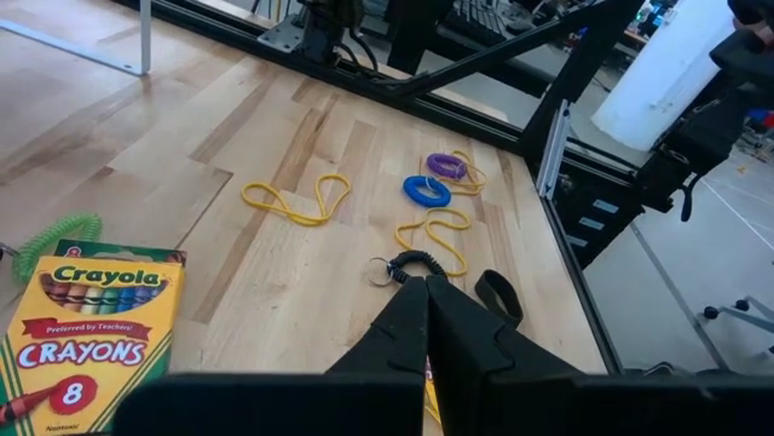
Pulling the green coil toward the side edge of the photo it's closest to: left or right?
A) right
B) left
B) left

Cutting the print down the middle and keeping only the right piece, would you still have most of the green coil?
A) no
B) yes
A) no

